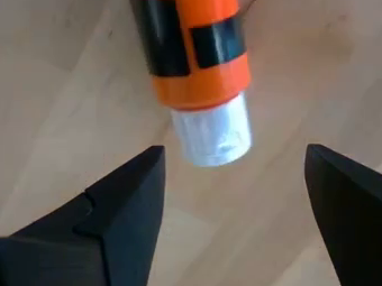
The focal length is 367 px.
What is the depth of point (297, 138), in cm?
15.5
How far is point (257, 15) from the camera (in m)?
0.136
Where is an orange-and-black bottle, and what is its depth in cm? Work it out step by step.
Location: (184, 9)
Edges: (141, 39), (239, 17)
Size in pixels = sqrt((239 - 141)**2 + (39 - 17)**2) = 100 px
True size ~ 3.1 cm
Distance = focal length * true size / size in pixels = 367 * 3.1 / 100 = 11.4 cm
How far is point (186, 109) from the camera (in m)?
0.119
